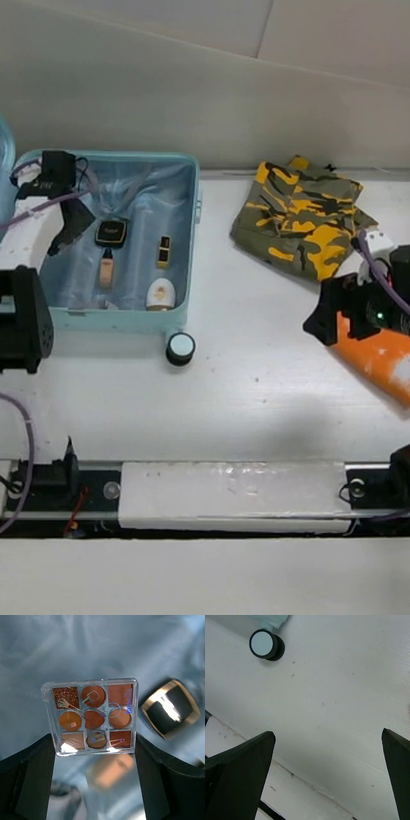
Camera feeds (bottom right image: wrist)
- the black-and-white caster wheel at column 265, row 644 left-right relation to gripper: left
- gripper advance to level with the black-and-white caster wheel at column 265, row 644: 0.249 m
